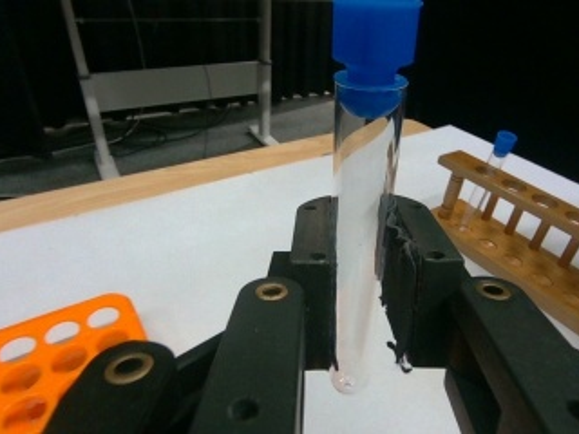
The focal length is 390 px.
Looking through the camera, the spot at [125, 261] is about 368mm away.
The nearer to the camera, of the spot at [482, 58] and the wooden rack @ [572, 252], is the wooden rack @ [572, 252].
From the lens, the spot at [187, 113] is about 2300mm away.
Along the camera's viewing axis, the spot at [418, 357] is 79mm out.
The actual distance between the orange rack @ [28, 360] and the wooden rack @ [572, 252] is close to 428mm.
The camera depth at the orange rack @ [28, 360] is 229mm.
